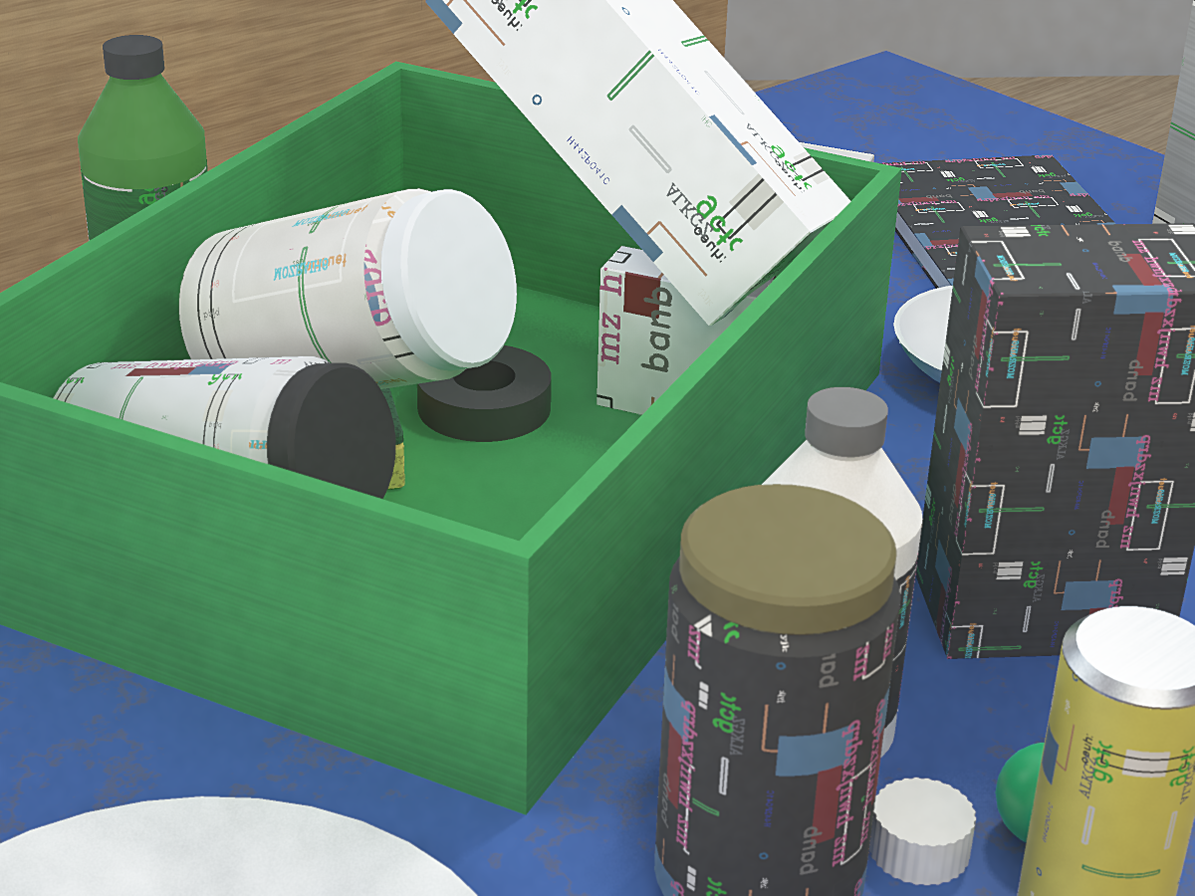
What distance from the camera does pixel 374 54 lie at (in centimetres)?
143.3

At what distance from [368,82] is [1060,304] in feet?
1.537

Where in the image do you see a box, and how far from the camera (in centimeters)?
(1061,434), 82.1 centimeters

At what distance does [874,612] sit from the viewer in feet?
2.182

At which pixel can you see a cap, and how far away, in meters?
[922,831], 0.754 meters

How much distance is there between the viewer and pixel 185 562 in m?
0.807

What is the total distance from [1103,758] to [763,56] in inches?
131.22

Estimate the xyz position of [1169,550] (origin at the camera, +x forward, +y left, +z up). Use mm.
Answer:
(856, -241, -43)

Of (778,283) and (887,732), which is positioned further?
(778,283)

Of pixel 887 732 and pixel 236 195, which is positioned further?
pixel 236 195

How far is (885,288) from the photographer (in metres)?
1.061

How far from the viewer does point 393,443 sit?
0.884 meters

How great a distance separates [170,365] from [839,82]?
715 millimetres

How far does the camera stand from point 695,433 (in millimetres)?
850

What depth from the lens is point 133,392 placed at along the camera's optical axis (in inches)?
34.73

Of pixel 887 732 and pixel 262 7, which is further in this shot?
pixel 262 7

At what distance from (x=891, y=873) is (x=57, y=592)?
0.363 m

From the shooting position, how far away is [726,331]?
2.870 ft

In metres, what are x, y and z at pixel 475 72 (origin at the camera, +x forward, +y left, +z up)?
(1.502, 0.090, 0.278)
